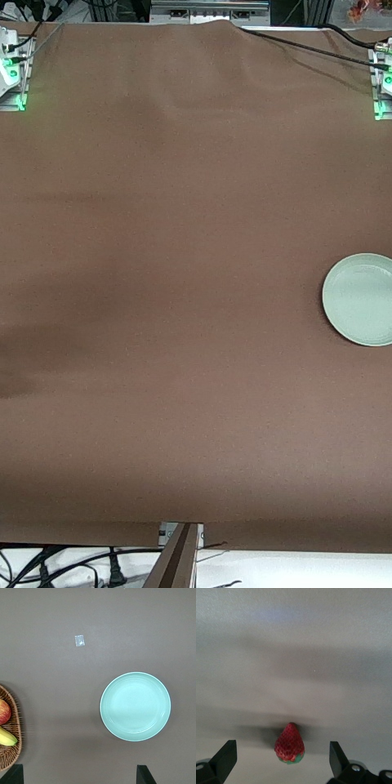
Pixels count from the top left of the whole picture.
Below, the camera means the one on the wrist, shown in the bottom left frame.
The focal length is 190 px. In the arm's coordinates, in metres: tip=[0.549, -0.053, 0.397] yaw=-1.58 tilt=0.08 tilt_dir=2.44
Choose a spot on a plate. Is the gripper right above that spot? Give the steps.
Plate: pixel (135, 706)
Going straight down, the gripper lands at: (95, 697)
Gap right in the image ≈ 0.115 m
Gap up in the image ≈ -0.026 m
Image right, in the arm's axes = (cos(yaw), sin(yaw)) = (cos(-1.58), sin(-1.58)) = (-0.009, -1.000)
Image up, in the arm's axes = (-sin(yaw), cos(yaw)) = (1.000, -0.009)
Move = gap right · image right + gap up · image up = 0.115 · (-0.009, -1.000) + (-0.026) · (1.000, -0.009) = (-0.027, -0.115) m
Target = tip + move = (0.549, -0.053) + (-0.027, -0.115) = (0.522, -0.168) m
Length of the move = √((-0.027)² + (-0.115)²) = 0.118 m
Lined up (within 0.02 m)? 0.118 ≥ 0.02, so no
